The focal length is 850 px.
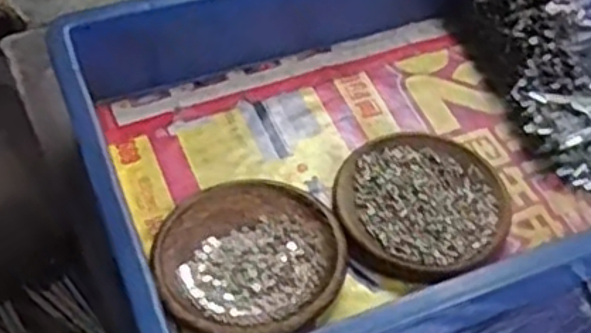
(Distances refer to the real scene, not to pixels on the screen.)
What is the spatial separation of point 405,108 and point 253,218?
0.511ft

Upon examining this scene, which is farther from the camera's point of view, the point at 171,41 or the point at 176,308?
the point at 171,41

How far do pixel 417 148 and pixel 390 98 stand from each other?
0.060 metres

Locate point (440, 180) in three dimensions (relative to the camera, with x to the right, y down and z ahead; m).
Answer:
(0.099, 0.010, 0.572)

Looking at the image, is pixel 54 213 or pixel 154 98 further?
pixel 54 213

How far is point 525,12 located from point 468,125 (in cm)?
9.3

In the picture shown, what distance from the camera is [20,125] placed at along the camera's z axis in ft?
2.488

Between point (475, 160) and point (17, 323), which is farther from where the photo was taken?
point (17, 323)

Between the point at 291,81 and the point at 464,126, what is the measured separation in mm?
134

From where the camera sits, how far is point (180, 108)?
61.3 centimetres

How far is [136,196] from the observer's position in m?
0.560

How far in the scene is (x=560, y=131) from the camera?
1.920 ft

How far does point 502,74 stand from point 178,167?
0.820 feet

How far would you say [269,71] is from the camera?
641mm

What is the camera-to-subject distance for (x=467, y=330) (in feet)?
1.693

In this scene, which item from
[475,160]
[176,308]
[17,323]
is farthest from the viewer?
[17,323]

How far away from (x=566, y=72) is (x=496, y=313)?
0.601 feet

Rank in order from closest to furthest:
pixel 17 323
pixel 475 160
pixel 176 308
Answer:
pixel 176 308 < pixel 475 160 < pixel 17 323

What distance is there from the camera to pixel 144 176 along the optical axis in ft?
1.872

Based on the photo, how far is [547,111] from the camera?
585 millimetres

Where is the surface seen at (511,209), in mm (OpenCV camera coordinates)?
(144, 28, 557)

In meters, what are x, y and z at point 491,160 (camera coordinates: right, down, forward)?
(0.138, -0.004, 0.590)

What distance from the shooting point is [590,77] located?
1.933 ft
